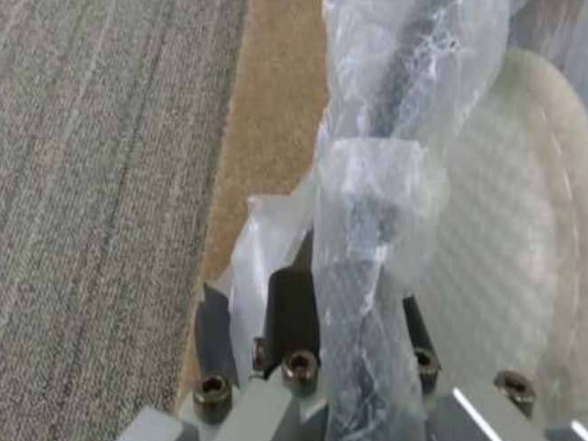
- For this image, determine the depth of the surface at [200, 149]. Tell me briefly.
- The surface at [200, 149] sits 50.2 cm from the camera.
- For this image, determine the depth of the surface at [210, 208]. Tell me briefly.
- The surface at [210, 208] sits 47.2 cm from the camera.
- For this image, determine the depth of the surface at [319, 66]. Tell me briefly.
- The surface at [319, 66] sits 57.7 cm from the camera.
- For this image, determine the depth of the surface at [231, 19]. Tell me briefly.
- The surface at [231, 19] sits 59.6 cm from the camera.
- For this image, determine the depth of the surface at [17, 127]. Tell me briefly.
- The surface at [17, 127] sits 48.0 cm from the camera.
